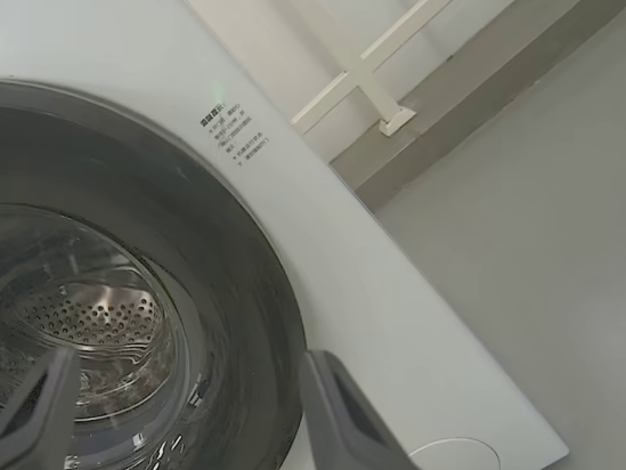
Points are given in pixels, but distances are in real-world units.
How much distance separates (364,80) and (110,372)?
927 millimetres

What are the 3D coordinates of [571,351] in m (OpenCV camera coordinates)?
(0.281, 0.132, 0.711)

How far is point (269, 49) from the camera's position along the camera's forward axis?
1250 mm

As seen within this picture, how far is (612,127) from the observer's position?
0.975 meters

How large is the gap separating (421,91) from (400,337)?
0.969 meters

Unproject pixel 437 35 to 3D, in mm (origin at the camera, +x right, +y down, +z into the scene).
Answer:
(258, -432, 1366)

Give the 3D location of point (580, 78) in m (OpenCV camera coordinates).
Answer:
(0.448, -0.268, 1.130)

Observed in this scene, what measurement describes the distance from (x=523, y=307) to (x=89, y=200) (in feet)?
1.995

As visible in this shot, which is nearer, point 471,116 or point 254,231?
point 254,231

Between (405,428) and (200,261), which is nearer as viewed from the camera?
(200,261)

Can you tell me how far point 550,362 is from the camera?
0.720 m

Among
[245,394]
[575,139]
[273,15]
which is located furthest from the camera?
[273,15]

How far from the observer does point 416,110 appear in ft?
4.317

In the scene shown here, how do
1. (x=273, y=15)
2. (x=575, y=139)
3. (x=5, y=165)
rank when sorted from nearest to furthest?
(x=5, y=165)
(x=575, y=139)
(x=273, y=15)

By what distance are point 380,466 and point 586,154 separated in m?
0.964

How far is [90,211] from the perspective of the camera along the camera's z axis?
1.284 ft

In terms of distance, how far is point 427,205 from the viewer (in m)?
1.148

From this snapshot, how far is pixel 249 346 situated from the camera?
441 millimetres

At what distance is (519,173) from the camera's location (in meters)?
1.040

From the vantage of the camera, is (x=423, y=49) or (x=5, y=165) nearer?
(x=5, y=165)

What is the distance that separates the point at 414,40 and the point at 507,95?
0.258 m

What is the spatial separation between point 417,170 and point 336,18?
36.0 cm

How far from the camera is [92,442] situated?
1.722ft
